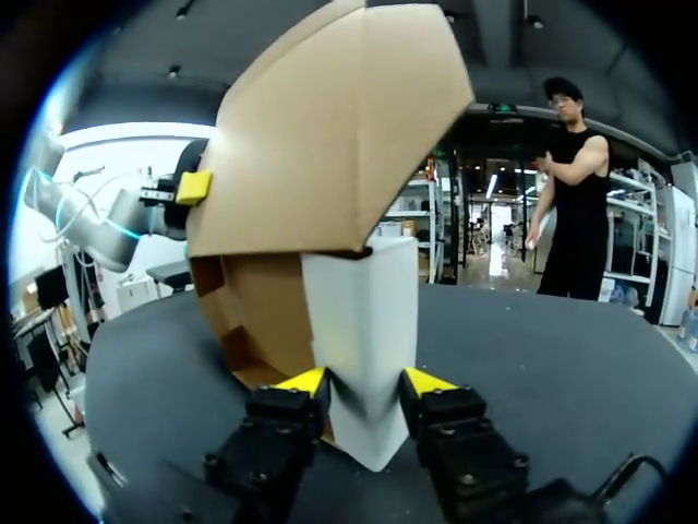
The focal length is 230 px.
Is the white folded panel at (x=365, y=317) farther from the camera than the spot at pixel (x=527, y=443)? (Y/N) N.
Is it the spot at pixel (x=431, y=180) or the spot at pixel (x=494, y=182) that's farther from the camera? The spot at pixel (x=494, y=182).
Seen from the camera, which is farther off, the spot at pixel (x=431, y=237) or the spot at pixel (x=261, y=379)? The spot at pixel (x=431, y=237).
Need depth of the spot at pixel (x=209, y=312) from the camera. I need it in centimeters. ~20 centimeters.
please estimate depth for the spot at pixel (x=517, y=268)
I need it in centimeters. ~394 centimeters.
